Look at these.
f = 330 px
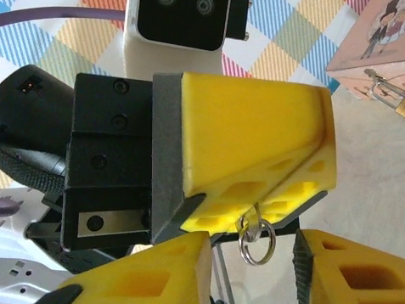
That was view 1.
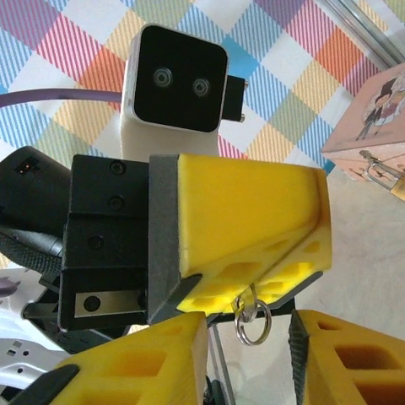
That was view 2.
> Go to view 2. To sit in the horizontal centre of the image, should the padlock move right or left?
left
